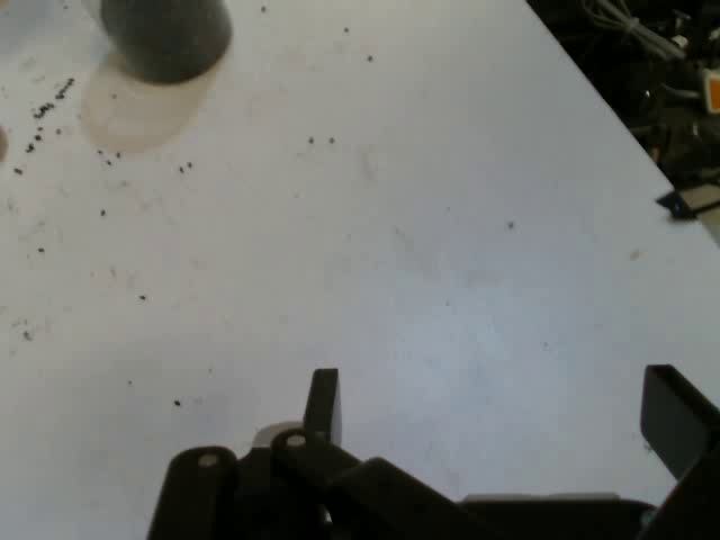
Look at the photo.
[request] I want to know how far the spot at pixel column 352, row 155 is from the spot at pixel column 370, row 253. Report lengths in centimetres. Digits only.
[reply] 5.4
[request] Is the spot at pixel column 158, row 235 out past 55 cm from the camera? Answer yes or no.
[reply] no
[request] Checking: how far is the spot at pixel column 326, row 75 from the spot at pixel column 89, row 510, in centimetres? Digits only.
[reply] 23.6
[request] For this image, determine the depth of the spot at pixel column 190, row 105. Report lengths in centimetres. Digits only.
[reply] 36.3
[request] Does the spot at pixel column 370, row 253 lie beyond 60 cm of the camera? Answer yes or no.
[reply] no
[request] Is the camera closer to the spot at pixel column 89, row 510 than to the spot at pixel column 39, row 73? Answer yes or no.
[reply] yes
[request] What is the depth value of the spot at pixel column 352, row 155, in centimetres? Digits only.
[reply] 33.8
